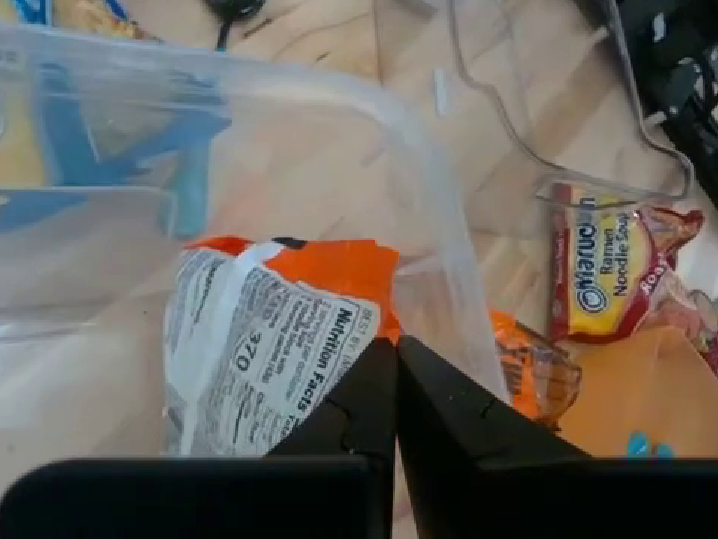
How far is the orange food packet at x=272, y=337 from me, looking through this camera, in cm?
13.0 cm
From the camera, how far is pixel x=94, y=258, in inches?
8.8 in
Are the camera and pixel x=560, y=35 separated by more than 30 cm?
Yep
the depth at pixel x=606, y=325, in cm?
34.8 cm
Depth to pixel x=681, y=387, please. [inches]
13.8 in
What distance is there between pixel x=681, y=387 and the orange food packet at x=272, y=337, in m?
0.346 m
